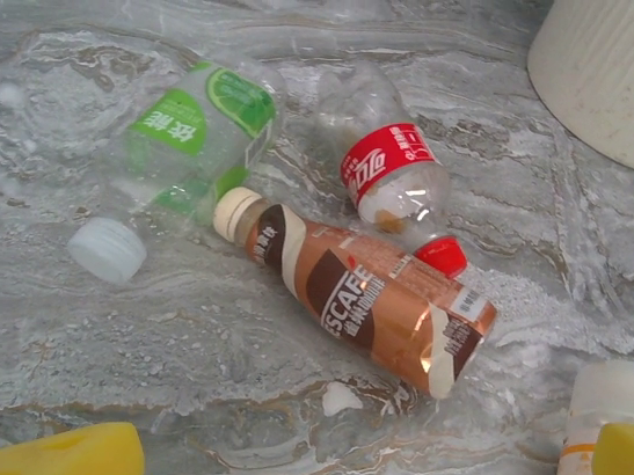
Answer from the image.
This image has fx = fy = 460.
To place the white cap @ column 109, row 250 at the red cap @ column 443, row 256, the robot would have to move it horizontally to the right in the image.
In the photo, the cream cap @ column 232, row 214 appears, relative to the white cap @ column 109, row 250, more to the right.
